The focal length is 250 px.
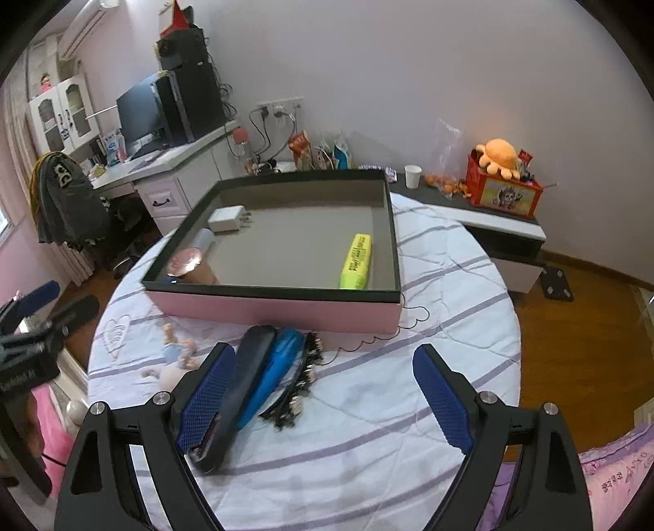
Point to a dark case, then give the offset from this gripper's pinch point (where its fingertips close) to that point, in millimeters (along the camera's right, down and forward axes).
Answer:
[241,384], offset (-68, 50, 59)

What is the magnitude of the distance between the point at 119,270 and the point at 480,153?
2365mm

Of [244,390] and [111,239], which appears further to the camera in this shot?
[111,239]

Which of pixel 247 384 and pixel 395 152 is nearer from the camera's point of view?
pixel 247 384

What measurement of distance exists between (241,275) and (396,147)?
102.5 centimetres

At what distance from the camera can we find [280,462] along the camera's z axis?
0.515 feet

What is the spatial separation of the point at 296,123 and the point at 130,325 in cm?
112.9

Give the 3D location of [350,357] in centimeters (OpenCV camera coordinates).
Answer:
(2.4, 6.9, 21.6)

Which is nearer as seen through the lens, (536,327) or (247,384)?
(247,384)

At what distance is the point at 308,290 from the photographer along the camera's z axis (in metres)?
0.203

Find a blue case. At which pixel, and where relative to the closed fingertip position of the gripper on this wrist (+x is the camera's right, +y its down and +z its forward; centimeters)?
(274,368), offset (-4.2, 3.9, 7.5)

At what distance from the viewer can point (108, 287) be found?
1.401 metres

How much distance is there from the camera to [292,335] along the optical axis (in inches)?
8.68

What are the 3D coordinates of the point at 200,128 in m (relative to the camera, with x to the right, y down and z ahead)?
(-0.546, -0.679, 0.881)

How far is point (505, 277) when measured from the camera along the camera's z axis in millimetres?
914

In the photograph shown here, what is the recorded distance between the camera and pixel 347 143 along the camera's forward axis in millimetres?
1065

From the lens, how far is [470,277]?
0.843 feet

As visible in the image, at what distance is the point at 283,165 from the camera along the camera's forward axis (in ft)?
3.851

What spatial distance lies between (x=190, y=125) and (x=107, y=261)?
3.327ft
